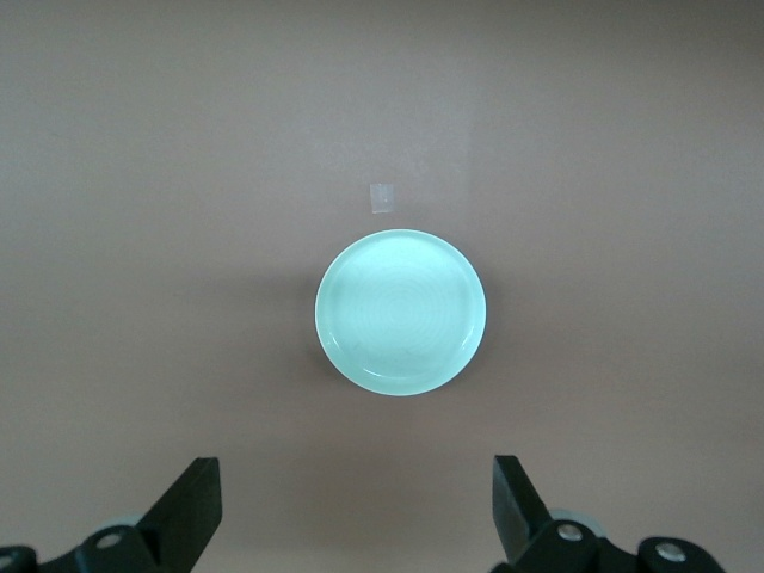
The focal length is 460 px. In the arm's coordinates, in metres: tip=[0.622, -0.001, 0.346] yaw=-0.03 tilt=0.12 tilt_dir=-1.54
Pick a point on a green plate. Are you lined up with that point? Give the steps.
Green plate: at (401, 313)
Spot straight below the gripper: (374, 283)
Error right in the picture ≈ 0.030 m
Error up in the picture ≈ -0.035 m
Picture right, in the arm's axes = (cos(yaw), sin(yaw)) = (cos(-0.03), sin(-0.03)) = (1.000, -0.030)
Picture up, in the arm's axes = (-sin(yaw), cos(yaw)) = (0.030, 1.000)
Move = error right × picture right + error up × picture up = 0.030 × (1.000, -0.030) + (-0.035) × (0.030, 1.000) = (0.029, -0.036) m
Goal = tip + move = (0.622, -0.001) + (0.029, -0.036) = (0.651, -0.037) m
Length of the move = √(0.029² + (-0.036)²) = 0.046 m
Lined up (within 0.02 m)? 0.046 ≥ 0.02, so no
